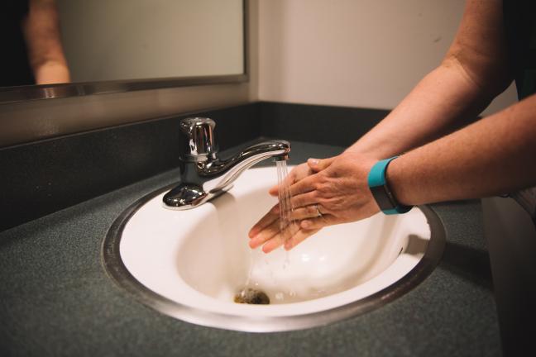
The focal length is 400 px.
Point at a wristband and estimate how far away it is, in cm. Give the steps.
Position in the image: (384, 189)
Opposite edges: (375, 164), (393, 213)
Span in the image = √((393 - 375)² + (213 - 164)²) = 52 px
Physical span ≈ 6.2 cm
Depth = focal length · physical span / span in the image = 400 · 6.2 / 52 = 47.7 cm
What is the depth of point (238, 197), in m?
0.649
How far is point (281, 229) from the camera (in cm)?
60.8
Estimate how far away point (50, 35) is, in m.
0.535
